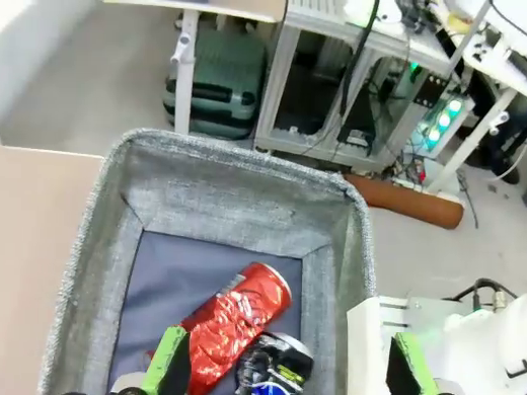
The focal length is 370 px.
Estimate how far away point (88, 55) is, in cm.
178.6
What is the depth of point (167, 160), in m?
0.30
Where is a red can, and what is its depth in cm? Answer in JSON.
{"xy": [238, 313], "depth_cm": 29.2}
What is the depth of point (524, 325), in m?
0.33
